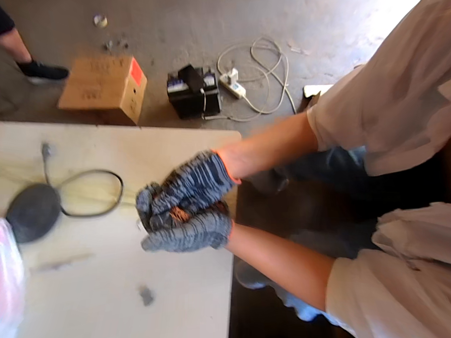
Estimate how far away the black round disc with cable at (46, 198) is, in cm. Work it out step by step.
Edge pixels: (5, 219), (123, 183)
Actual size: about 30.4 cm
Apparent size = sqrt((123 - 5)^2 + (219 - 183)^2) = 123 px
Focal length: about 200 px
Distance = focal length * actual size / apparent size = 200 * 30.4 / 123 = 49.4 cm
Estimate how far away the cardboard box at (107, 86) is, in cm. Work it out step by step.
Edge pixels: (63, 89), (145, 89)
Actual size: about 43.4 cm
Apparent size = 145 - 63 = 82 px
Distance = focal length * actual size / apparent size = 200 * 43.4 / 82 = 105.9 cm
